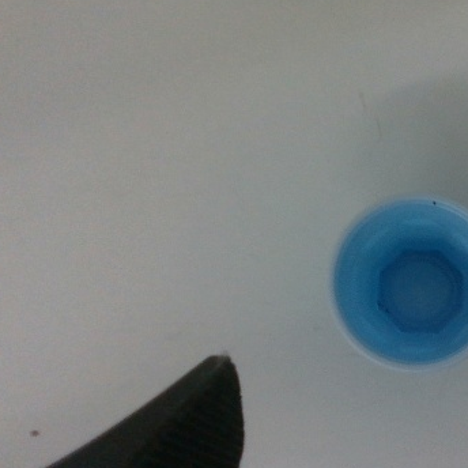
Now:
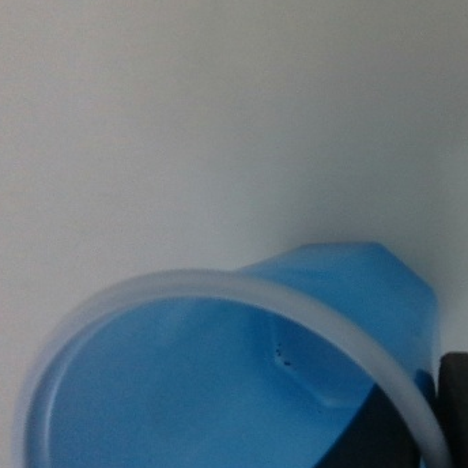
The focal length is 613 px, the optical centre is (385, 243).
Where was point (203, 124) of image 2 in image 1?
[355, 180]
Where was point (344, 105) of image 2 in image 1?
[423, 175]
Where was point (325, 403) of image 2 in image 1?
[401, 324]
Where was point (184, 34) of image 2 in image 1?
[352, 140]
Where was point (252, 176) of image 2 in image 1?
[375, 206]
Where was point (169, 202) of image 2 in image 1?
[332, 216]
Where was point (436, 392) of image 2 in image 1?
on the gripper
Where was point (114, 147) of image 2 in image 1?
[310, 189]
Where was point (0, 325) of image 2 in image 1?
[233, 275]
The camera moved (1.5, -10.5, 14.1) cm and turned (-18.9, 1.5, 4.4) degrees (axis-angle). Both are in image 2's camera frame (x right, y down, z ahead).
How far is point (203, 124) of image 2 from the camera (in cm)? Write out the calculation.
Same point in image 1: (355, 180)
Lens distortion: small
Without the rotation = (355, 180) rotated by (18.9, -1.5, -4.4) degrees = (322, -36)
Disparity in y = -36 - 124 = -160 px
Pixels from centre = -36 - 243 = -279 px
Depth = (focal length * move down - pixels from centre * move ahead) / disparity = (613 * (-10.5) - (-279) * 14.1) / (-160) = (-6436.5 - (-3933.9)) / (-160) = -2502.6 / (-160) = 15.6 cm
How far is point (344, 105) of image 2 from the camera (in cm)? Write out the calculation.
Same point in image 1: (423, 175)
Lens distortion: small
Without the rotation = (423, 175) rotated by (18.9, -1.5, -4.4) degrees = (396, -48)
Disparity in y = -48 - 105 = -153 px
Pixels from centre = -48 - 243 = -291 px
Depth = (focal length * move down - pixels from centre * move ahead) / disparity = (613 * (-10.5) - (-291) * 14.1) / (-153) = (-6436.5 - (-4103.1)) / (-153) = -2333.4 / (-153) = 15.3 cm
